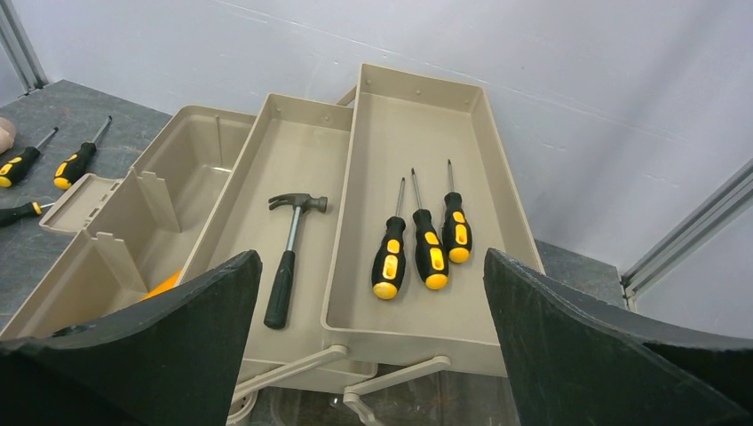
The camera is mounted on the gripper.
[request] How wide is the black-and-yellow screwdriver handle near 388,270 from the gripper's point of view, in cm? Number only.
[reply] 2.4
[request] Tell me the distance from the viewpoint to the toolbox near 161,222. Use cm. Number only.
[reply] 51.9
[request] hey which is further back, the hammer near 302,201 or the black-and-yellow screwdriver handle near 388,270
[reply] hammer
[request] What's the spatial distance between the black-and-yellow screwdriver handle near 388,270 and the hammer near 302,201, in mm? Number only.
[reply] 175
